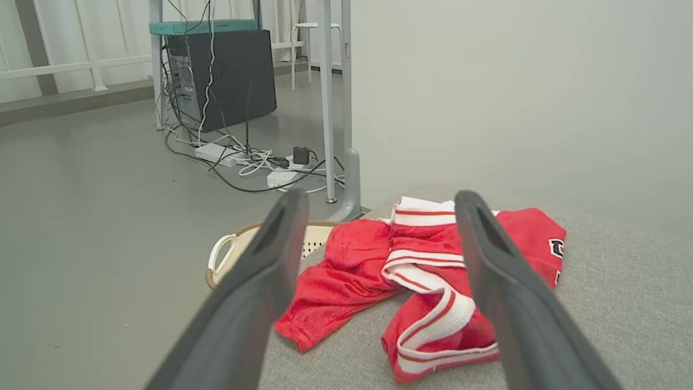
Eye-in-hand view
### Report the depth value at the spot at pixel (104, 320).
90.1 centimeters.

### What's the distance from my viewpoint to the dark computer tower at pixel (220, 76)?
190.6 centimeters.

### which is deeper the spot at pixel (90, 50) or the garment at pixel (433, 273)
The spot at pixel (90, 50).

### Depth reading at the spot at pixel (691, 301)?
28.4 centimeters.

